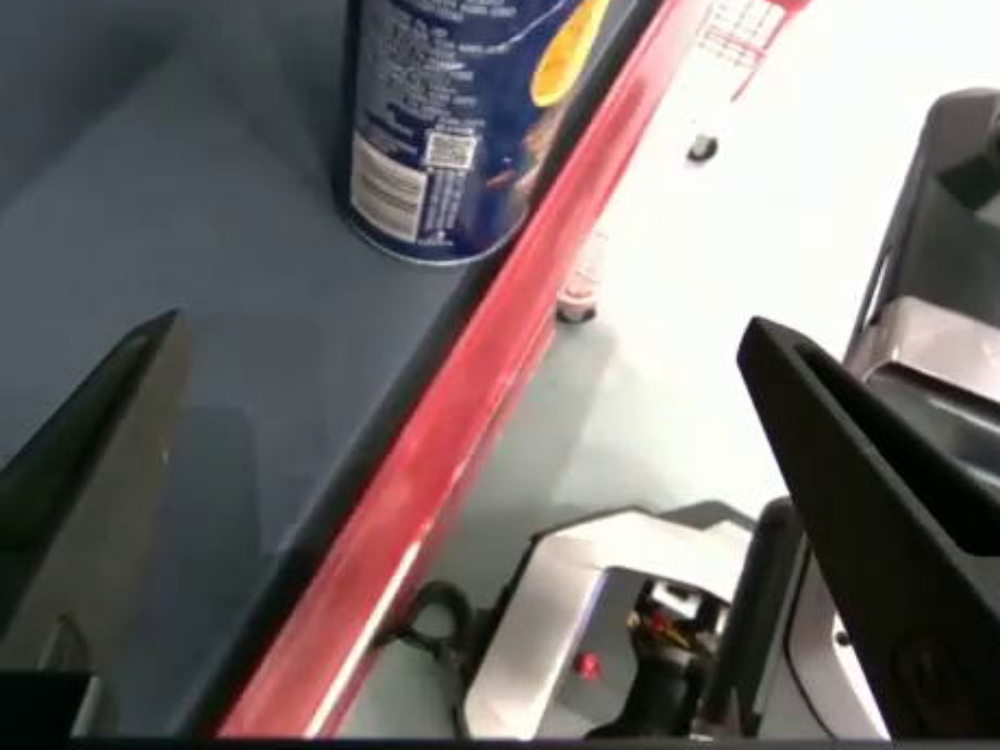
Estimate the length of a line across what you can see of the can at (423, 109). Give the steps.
Physical size ≈ 6.0 cm
Edge pixels: (346, 104), (561, 118)
Size in the image = √((561 − 346)² + (118 − 104)²) = 215 px
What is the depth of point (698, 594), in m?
0.99
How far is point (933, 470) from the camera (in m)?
0.09
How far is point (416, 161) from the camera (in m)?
0.20
